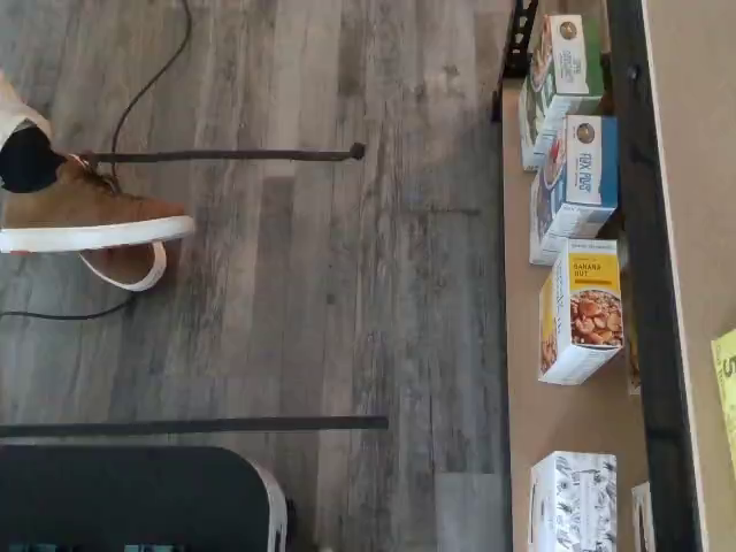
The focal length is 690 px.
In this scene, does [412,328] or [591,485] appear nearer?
[591,485]

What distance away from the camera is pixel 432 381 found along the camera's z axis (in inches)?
41.24

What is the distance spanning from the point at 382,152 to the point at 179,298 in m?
0.416

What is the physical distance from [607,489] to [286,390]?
498 millimetres

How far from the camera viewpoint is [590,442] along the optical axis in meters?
0.939

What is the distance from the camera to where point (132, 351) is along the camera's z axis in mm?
1097

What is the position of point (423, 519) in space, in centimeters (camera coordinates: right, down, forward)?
(6.5, 32.6, 98.6)

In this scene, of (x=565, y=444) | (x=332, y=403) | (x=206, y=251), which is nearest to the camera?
(x=565, y=444)

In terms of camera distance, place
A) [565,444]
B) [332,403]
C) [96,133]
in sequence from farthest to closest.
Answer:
[96,133]
[332,403]
[565,444]

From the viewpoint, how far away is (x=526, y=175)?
1075mm

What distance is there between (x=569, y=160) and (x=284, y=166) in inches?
20.41

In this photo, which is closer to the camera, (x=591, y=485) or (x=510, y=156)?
(x=591, y=485)

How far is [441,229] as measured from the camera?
44.48 inches

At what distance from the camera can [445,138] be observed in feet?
3.898

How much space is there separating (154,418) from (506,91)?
0.759m

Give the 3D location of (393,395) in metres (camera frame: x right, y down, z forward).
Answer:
(0.024, 0.161, 1.045)

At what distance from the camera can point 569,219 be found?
0.874 meters

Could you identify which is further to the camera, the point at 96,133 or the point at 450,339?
the point at 96,133

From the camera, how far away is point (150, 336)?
3.616 ft

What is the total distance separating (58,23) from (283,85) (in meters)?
0.466

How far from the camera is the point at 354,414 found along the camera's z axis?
1.040m

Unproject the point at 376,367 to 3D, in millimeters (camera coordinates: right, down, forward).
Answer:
(-2, 121, 1060)

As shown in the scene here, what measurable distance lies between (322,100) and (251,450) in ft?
2.007
